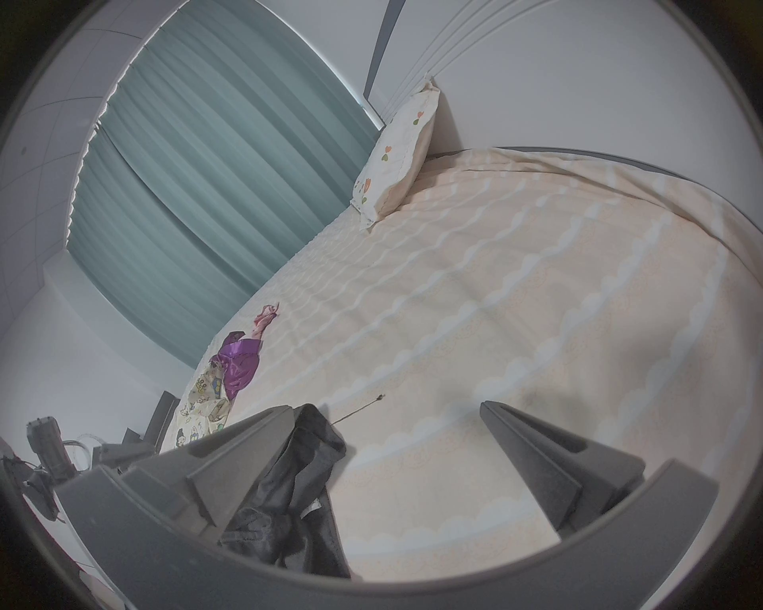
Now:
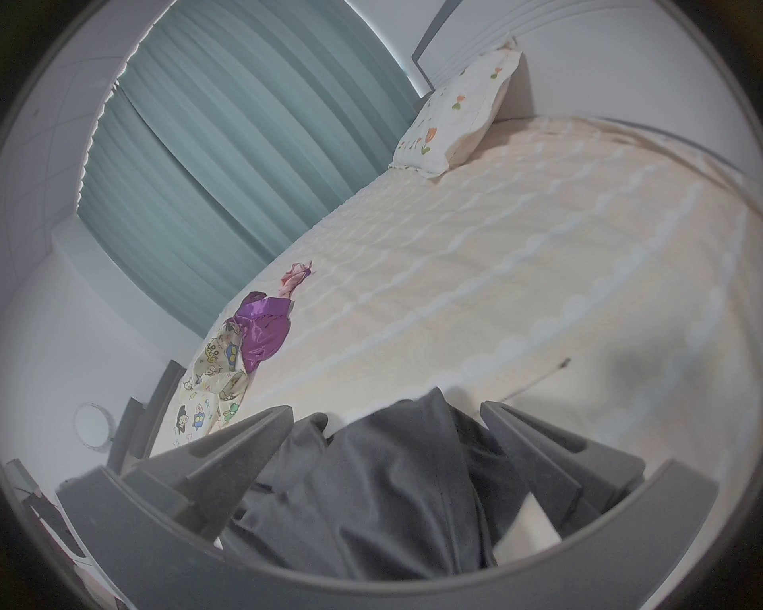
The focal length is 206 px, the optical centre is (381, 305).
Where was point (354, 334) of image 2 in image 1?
[291, 371]
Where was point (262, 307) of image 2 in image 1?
[237, 347]
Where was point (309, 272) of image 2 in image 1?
[275, 314]
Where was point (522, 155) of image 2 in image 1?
[436, 201]
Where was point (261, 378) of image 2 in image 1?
[238, 403]
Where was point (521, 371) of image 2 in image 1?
[359, 400]
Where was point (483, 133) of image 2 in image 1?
[410, 179]
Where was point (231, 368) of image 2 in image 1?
[217, 397]
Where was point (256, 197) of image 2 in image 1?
[236, 234]
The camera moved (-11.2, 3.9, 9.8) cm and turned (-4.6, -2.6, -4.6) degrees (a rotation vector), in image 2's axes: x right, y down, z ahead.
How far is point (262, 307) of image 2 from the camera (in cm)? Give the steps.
In image 1: (237, 347)
Lens distortion: too large to triangulate
Estimated depth ≈ 39.2 cm
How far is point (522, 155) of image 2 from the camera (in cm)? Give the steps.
In image 1: (436, 201)
Lens distortion: too large to triangulate
Estimated depth ≈ 29.0 cm
